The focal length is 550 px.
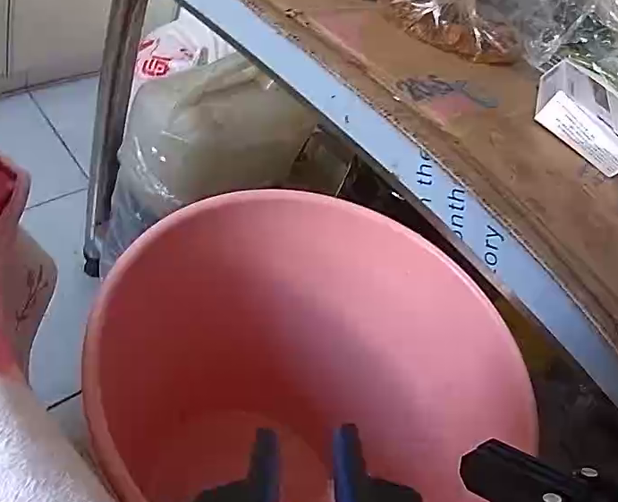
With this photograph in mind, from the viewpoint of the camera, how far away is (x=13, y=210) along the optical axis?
0.914 feet

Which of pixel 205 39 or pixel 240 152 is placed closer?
pixel 240 152

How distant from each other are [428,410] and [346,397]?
0.079 meters

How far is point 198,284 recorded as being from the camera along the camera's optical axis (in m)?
0.306

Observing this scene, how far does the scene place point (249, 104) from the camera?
0.529 metres

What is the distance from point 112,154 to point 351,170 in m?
0.285

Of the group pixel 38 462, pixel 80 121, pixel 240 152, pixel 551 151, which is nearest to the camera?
pixel 38 462

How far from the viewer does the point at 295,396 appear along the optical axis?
0.426m

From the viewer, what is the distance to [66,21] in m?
0.913

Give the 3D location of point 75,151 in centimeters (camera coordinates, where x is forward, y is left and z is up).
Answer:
(91.8, 41.6, 18.5)

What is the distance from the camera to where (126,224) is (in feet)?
1.929

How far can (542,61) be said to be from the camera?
0.431 metres

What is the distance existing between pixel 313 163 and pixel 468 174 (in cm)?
35.7

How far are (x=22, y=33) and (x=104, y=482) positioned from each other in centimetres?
96.0

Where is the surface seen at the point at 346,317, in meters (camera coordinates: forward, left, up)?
(0.363, -0.025, -0.044)

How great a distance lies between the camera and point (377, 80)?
1.031ft

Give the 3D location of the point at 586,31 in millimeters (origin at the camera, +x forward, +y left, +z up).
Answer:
(422, -246, 202)

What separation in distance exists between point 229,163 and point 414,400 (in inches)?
11.37

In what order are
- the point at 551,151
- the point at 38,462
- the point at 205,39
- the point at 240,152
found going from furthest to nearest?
1. the point at 205,39
2. the point at 240,152
3. the point at 551,151
4. the point at 38,462

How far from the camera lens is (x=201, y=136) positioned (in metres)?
0.491

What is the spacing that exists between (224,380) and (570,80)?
0.340 metres

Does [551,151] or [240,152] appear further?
[240,152]

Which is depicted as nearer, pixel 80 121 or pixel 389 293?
pixel 389 293
